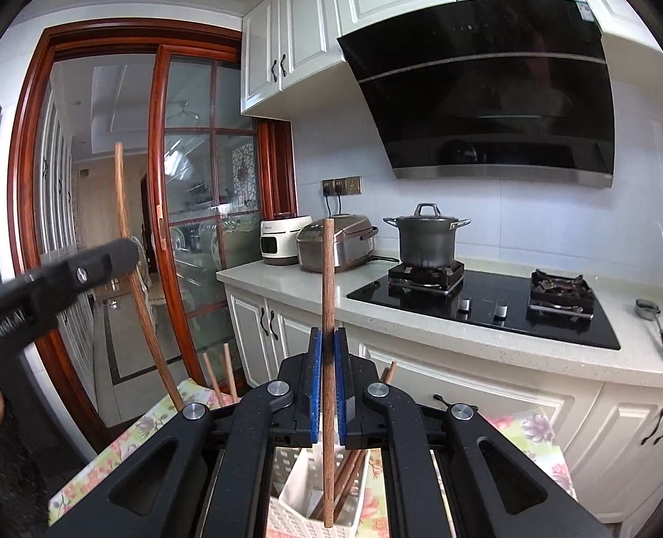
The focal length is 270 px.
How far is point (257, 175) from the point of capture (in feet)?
5.073

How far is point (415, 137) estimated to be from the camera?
87.4 centimetres

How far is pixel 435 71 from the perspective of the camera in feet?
2.108

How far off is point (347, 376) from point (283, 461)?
0.266 m

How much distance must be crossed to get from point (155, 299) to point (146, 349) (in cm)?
48.7

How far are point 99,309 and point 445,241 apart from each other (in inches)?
180.13

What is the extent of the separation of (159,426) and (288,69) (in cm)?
131.8

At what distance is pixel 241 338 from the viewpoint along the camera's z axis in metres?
1.299

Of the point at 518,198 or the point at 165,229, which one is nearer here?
the point at 518,198

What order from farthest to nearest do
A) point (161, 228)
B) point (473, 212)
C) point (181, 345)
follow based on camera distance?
point (181, 345), point (161, 228), point (473, 212)

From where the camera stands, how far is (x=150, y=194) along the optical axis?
1047 millimetres

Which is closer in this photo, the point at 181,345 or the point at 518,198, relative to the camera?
the point at 518,198

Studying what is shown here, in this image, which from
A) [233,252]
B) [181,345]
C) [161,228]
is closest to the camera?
[161,228]

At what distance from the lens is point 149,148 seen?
3.278ft

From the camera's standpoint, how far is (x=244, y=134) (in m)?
1.426

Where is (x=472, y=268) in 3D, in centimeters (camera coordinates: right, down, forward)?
(57.7, -0.4, 99.0)

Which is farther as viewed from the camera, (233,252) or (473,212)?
(233,252)

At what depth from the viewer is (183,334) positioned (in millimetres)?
1237

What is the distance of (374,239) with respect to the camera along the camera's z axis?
1277mm

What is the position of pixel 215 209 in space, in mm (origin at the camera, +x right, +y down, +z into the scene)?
(-646, -331, 1375)

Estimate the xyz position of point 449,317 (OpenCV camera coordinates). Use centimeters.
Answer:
(29.0, 11.8, 60.8)

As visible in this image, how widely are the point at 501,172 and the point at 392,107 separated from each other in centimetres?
45.2

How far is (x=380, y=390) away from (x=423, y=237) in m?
0.753
